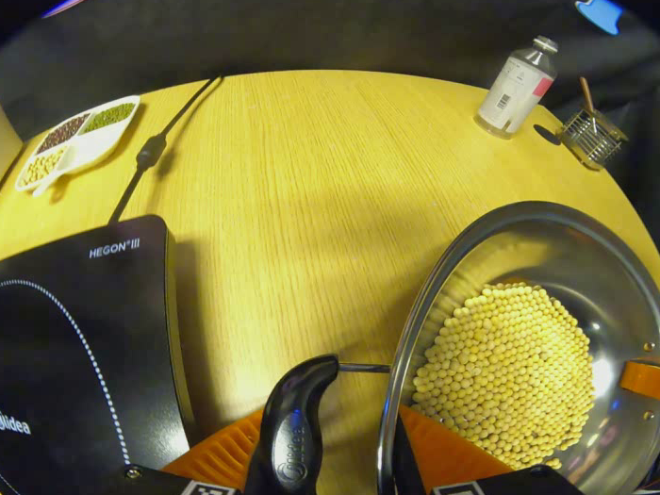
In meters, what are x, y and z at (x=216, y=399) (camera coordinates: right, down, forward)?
(-0.067, 0.097, 0.145)

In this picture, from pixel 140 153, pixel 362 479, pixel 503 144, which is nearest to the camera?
pixel 362 479

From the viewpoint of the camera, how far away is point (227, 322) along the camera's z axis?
6.80 inches

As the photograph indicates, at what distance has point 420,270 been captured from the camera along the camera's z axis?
8.17 inches

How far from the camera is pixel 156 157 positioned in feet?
0.715

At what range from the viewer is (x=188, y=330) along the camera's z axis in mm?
167

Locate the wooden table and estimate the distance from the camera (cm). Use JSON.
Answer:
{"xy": [298, 188], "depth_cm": 23.8}

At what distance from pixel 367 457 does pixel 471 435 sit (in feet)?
0.209

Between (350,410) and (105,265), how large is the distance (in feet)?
0.552

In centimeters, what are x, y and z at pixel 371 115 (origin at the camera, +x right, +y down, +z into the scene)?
(4.6, -17.4, 31.4)

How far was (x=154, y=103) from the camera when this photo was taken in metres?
0.306

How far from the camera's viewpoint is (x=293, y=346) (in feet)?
0.552

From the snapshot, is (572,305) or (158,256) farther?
(572,305)

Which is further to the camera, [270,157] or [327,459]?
[270,157]

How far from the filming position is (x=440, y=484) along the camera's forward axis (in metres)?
0.058

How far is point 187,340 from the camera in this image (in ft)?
0.534

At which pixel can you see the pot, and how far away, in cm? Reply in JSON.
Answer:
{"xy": [534, 320], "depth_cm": 17.1}

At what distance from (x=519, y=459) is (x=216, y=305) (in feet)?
0.756

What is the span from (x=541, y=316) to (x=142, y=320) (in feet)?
0.815
